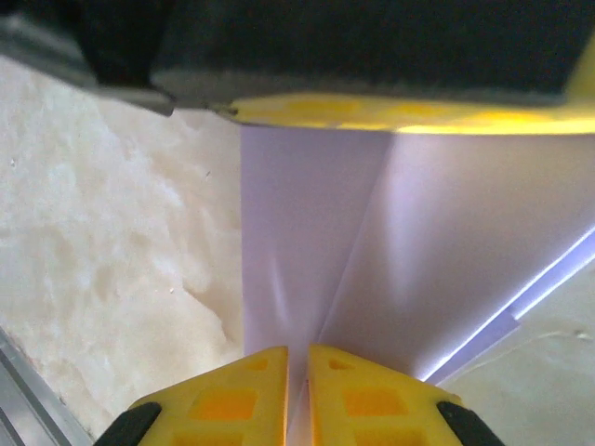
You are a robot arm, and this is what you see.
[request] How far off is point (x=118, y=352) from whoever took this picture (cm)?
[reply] 14.3
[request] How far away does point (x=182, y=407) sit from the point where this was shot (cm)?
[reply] 6.2
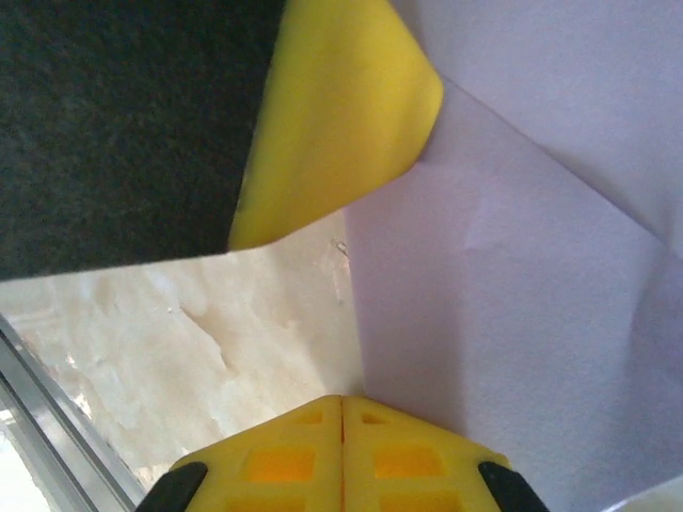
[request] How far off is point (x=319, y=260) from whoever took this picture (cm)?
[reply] 9.3
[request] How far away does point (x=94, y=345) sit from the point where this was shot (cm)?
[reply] 16.5
